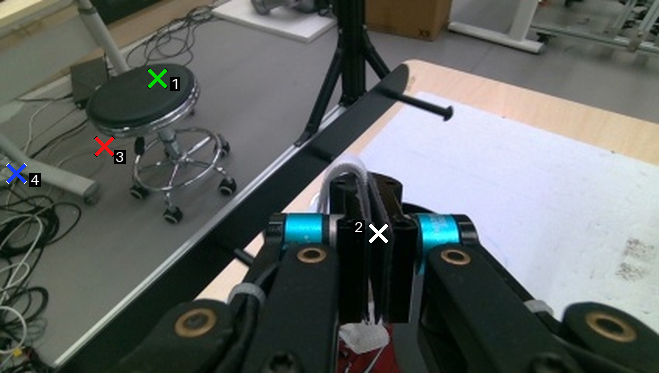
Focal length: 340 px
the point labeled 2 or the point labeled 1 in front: the point labeled 2
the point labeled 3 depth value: 151 centimeters
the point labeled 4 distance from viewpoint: 140 centimeters
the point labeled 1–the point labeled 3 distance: 71 centimeters
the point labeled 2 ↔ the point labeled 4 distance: 187 centimeters
